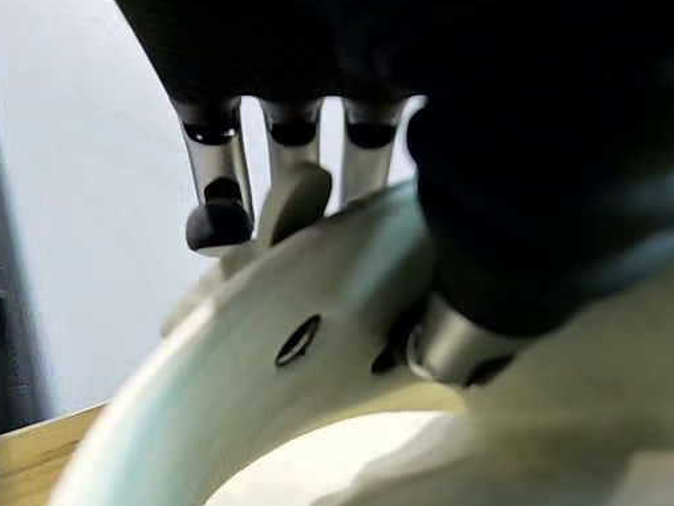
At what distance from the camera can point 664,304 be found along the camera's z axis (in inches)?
3.33

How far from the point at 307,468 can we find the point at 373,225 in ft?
0.292

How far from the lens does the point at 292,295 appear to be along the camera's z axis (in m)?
0.084

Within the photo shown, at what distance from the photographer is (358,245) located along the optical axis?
0.262ft

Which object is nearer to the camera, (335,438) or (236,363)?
(236,363)

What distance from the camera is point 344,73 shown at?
0.210 feet

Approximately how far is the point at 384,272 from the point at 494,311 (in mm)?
25

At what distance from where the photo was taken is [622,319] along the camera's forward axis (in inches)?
3.52

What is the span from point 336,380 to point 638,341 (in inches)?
2.80

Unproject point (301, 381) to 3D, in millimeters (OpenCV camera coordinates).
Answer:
(-8, 31, 95)

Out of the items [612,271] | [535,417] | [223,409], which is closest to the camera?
[612,271]

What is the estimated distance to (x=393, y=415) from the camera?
0.118 meters

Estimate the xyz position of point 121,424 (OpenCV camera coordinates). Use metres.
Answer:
(-0.034, 0.027, 0.065)

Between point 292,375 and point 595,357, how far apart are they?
0.073 meters

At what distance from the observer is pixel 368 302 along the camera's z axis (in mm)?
87

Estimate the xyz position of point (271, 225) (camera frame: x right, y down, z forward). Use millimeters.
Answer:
(-17, -7, 108)

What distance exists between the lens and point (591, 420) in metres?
0.101

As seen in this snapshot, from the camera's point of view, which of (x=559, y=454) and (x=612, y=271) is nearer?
(x=612, y=271)

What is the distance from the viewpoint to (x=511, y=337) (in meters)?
0.070

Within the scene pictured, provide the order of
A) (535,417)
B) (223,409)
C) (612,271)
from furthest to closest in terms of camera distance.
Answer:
(535,417), (223,409), (612,271)

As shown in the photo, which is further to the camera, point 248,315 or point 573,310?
point 248,315

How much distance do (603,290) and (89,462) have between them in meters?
0.082

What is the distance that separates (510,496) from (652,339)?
0.168 feet
